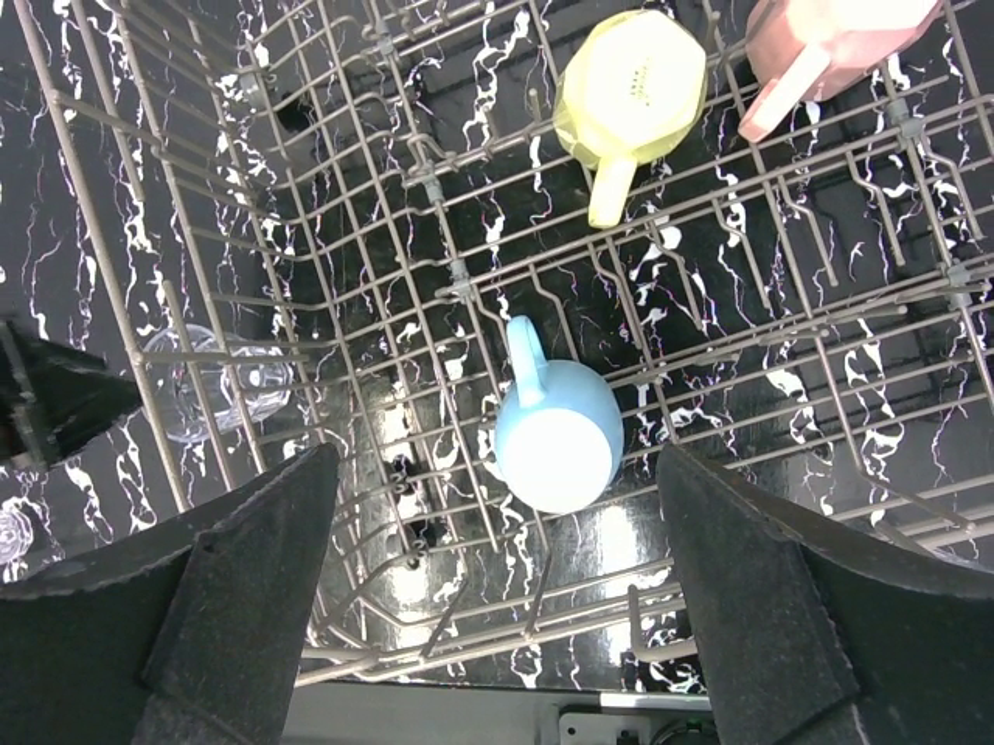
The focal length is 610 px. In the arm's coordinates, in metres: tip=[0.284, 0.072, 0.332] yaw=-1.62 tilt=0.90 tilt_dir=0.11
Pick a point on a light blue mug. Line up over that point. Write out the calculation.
Light blue mug: at (561, 430)
Spot straight below the gripper: (565, 420)
Offset right in the picture ≈ -0.002 m
Offset up in the picture ≈ -0.005 m
Picture right, in the arm's axes = (cos(yaw), sin(yaw)) = (cos(-1.62), sin(-1.62)) = (-0.049, -0.999)
Picture up, in the arm's axes = (-sin(yaw), cos(yaw)) = (0.999, -0.049)
Move = offset right * picture right + offset up * picture up = -0.002 * (-0.049, -0.999) + (-0.005) * (0.999, -0.049) = (-0.005, 0.002) m
New position = tip + move = (0.284, 0.072) + (-0.005, 0.002) = (0.279, 0.074) m
Length of the move = sqrt((-0.005)^2 + 0.002^2) = 0.005 m
Lined up before moving (within 0.02 m)? 0.005 < 0.02, so yes
